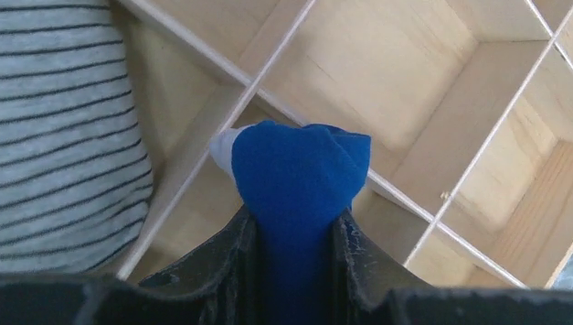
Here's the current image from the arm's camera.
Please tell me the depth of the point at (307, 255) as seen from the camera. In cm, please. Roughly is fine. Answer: 11 centimetres
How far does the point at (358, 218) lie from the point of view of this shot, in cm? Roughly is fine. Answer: 22 centimetres
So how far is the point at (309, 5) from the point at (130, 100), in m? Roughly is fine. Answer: 0.07 metres
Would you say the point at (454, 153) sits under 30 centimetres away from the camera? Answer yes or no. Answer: Yes
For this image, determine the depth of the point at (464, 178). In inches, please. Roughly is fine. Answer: 7 inches
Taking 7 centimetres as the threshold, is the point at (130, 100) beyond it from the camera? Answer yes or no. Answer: Yes
